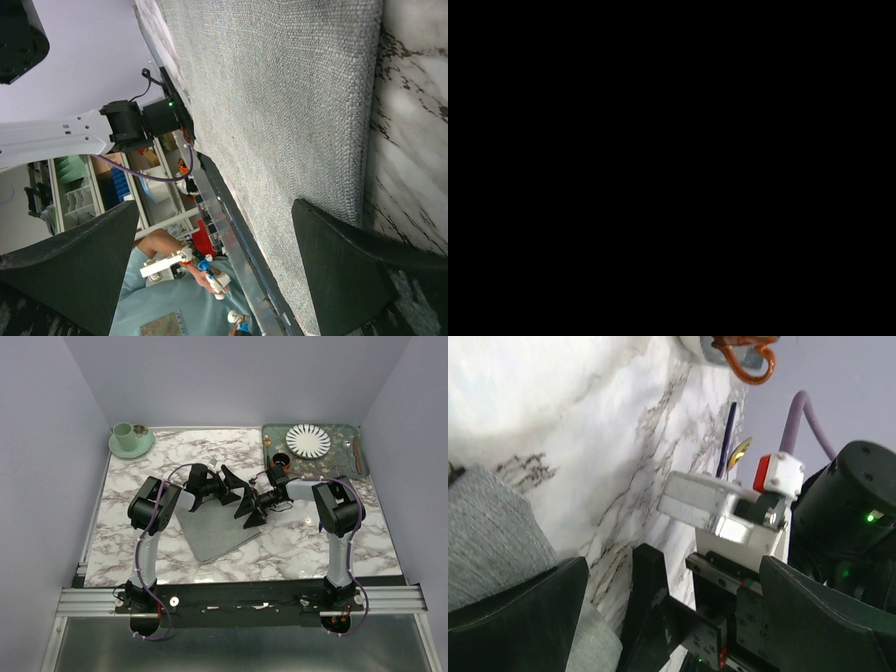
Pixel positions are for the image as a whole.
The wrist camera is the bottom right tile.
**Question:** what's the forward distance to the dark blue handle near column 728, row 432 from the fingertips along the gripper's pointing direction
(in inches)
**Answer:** 12.3 inches

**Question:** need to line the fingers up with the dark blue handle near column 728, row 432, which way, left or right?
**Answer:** Right

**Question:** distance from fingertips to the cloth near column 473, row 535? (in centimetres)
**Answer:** 7.9 centimetres

